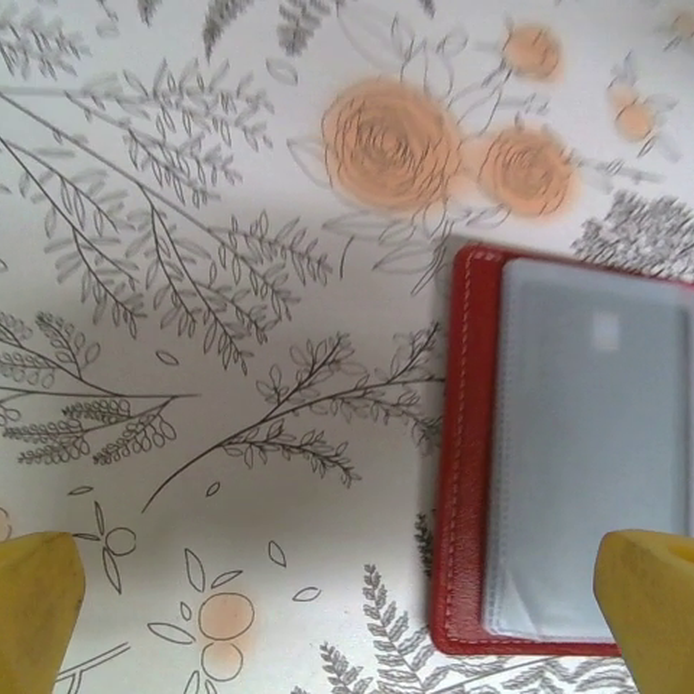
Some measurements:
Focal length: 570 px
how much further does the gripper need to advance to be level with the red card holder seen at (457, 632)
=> 0.023 meters
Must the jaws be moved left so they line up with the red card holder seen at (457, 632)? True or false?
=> False
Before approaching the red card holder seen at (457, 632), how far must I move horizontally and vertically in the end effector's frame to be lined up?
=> Right by 0.025 meters, down by 0.050 meters
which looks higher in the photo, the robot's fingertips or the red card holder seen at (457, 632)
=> The robot's fingertips
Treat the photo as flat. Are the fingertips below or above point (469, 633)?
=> Above
